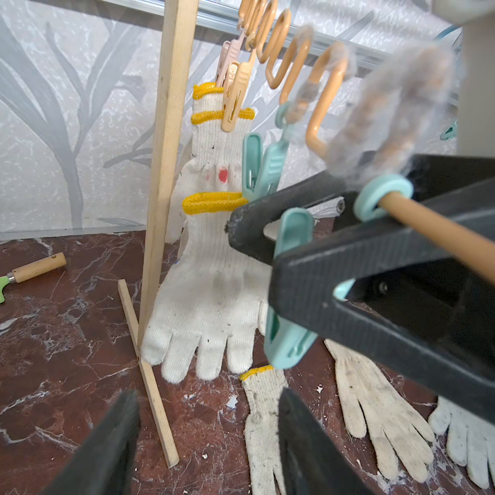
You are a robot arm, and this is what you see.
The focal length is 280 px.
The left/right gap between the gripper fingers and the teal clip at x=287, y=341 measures 2.5 centimetres to the right.
